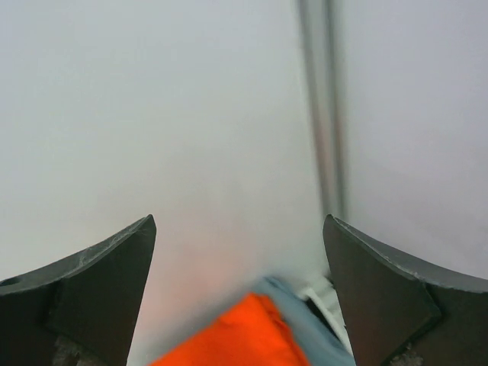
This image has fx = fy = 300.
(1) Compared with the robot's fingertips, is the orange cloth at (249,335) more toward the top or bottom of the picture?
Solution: The orange cloth at (249,335) is closer to the bottom edge than the robot's fingertips.
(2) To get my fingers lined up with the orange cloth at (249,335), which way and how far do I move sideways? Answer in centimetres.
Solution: I'd say 1.2 cm right.
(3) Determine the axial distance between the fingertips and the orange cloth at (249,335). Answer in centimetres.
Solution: 2.3 cm more.
